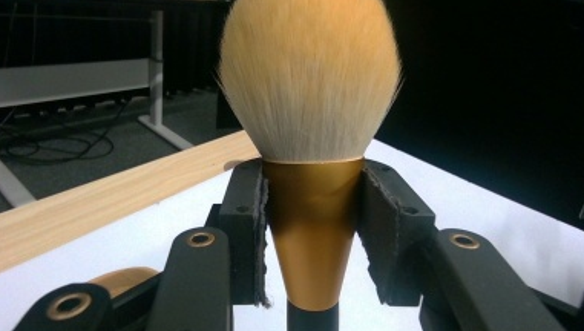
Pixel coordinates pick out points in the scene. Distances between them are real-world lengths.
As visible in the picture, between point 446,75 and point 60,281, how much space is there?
39.09 inches

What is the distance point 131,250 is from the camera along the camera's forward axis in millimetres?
286

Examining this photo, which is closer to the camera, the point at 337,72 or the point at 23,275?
the point at 337,72

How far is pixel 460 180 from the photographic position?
1.768 ft

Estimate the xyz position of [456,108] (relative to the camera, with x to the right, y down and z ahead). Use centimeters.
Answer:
(45.9, -16.1, 94.3)

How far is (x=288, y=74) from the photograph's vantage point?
0.07 meters

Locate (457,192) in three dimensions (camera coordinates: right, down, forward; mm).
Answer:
(248, 40, 504)

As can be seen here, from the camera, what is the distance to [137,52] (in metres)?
1.73

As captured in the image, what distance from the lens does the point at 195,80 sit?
2.37 meters

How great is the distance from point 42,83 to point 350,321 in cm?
165.6

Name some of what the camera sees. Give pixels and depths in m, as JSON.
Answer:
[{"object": "wooden strip", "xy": [72, 212], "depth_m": 0.340}]

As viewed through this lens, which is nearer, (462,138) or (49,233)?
(49,233)

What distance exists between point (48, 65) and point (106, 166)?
490 mm

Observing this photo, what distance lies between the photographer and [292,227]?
0.279 feet

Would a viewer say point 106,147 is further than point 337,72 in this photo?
Yes

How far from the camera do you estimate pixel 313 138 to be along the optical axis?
0.251ft

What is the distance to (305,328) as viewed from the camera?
93 mm

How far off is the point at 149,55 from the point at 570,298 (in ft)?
6.15
